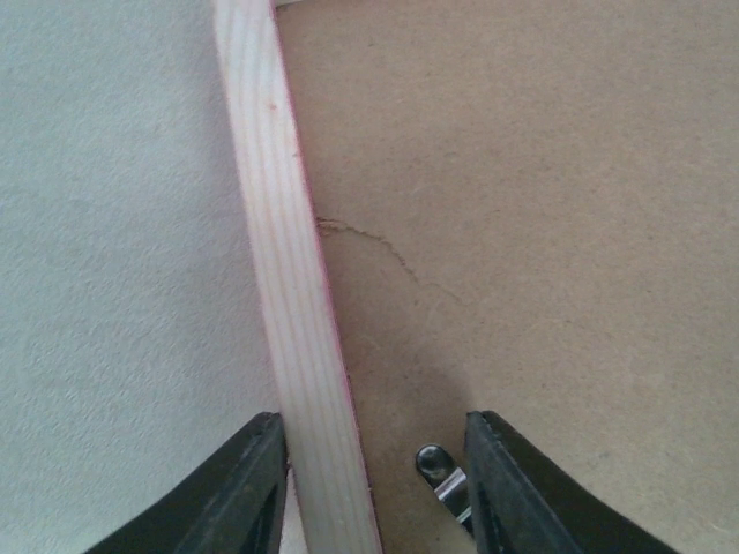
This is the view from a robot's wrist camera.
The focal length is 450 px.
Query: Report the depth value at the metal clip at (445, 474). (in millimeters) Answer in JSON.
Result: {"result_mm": 101}
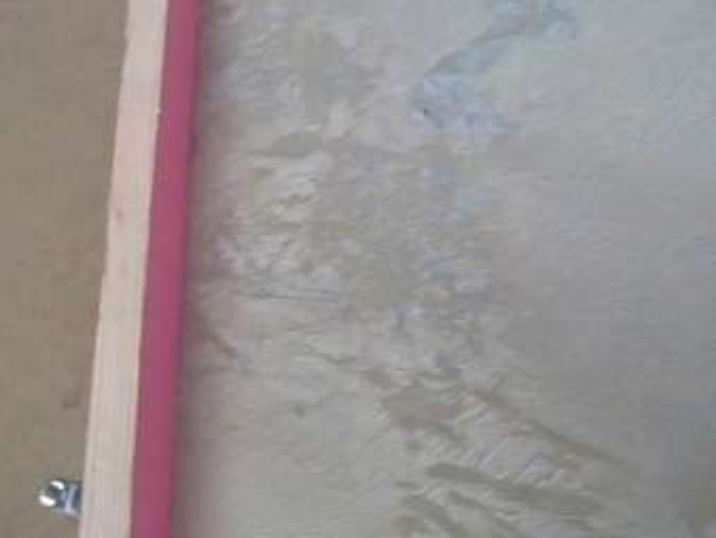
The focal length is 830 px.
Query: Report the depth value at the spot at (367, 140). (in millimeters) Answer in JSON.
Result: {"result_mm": 247}
